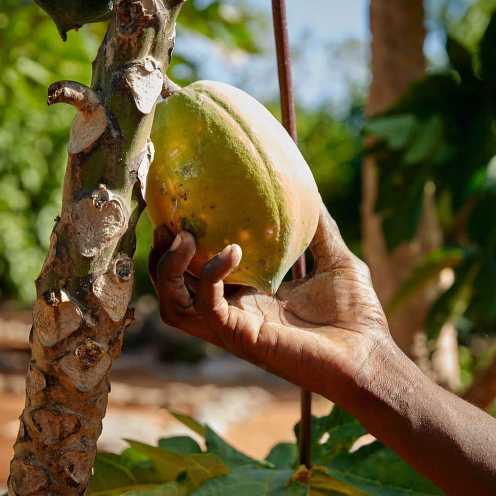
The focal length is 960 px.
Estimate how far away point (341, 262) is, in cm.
70.7
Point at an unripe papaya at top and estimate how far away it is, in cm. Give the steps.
Location: (231, 182)
Edges: (177, 93), (286, 271)
Apparent size = √((286 − 177)² + (271 − 93)²) = 209 px
Actual size ≈ 13.5 cm
Distance from the camera = focal length × actual size / apparent size = 960 × 13.5 / 209 = 62.0 cm
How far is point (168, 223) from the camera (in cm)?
63.0
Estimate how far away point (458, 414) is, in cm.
63.7
